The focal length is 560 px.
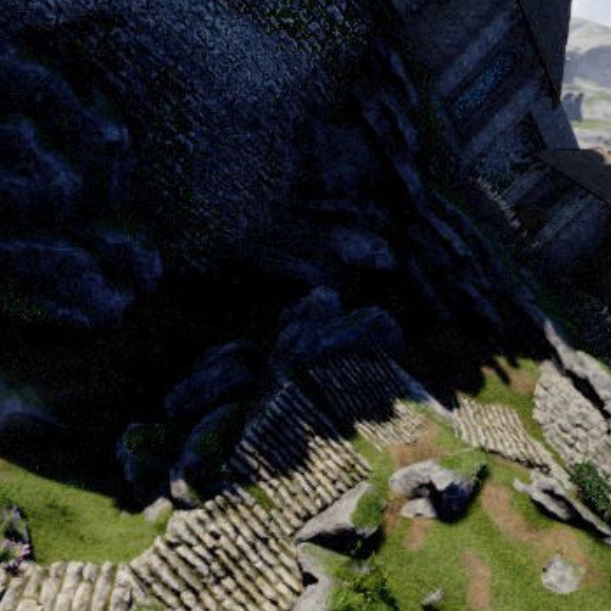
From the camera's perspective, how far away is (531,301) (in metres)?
26.7

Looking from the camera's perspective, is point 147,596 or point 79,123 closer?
point 147,596

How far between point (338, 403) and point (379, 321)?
490 cm

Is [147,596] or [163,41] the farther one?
[163,41]

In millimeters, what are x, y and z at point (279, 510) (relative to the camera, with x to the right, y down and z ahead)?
(-722, 5928, 15547)

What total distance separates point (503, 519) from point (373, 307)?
1033cm

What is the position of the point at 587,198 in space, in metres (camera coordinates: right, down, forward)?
(16.08, -5.91, 31.38)

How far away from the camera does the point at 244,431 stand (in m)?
17.2

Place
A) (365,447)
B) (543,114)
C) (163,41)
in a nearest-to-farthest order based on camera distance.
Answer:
(365,447) → (163,41) → (543,114)

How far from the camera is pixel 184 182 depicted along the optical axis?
24.6 metres

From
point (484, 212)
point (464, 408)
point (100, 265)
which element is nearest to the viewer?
point (100, 265)

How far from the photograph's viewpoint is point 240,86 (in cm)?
2403

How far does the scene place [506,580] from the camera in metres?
14.5

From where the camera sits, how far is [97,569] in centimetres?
1247

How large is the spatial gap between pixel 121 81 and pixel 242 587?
57.8 ft

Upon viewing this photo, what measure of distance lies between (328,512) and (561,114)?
1648 inches

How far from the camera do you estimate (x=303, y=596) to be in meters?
12.4

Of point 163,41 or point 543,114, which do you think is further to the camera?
point 543,114

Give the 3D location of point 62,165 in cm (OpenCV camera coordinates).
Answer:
(-737, -409, 1947)

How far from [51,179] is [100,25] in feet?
18.8

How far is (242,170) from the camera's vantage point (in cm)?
2533

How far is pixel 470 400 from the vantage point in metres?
24.4

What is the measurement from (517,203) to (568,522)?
22.9 m
